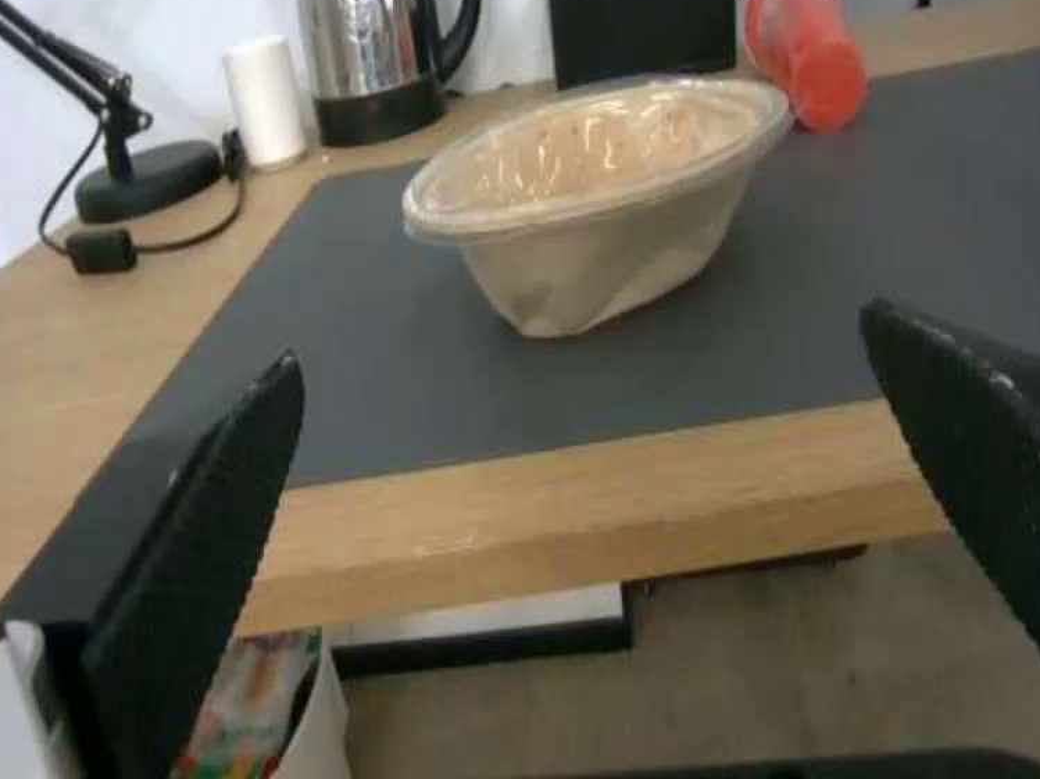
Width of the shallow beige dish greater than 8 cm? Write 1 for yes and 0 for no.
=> 1
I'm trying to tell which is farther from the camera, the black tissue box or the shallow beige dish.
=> The black tissue box.
